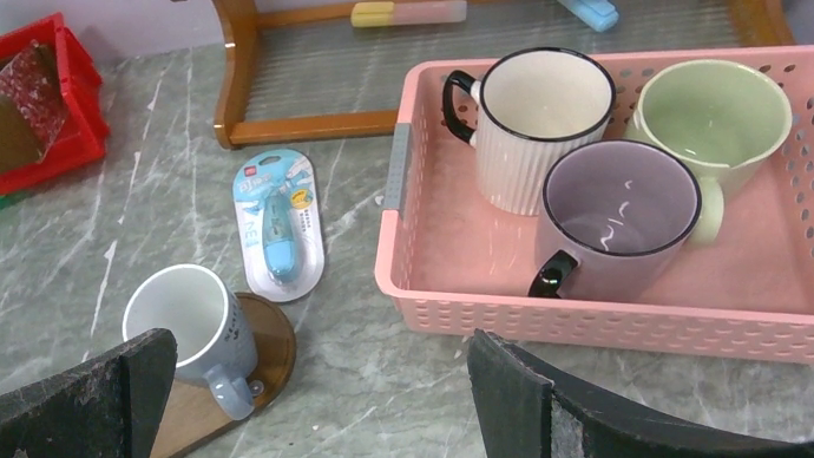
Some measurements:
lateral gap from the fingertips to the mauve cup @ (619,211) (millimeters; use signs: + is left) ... -208
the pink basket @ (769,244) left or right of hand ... right
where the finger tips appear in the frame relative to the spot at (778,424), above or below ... above
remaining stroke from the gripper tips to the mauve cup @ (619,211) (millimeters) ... 195
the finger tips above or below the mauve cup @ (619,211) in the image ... below
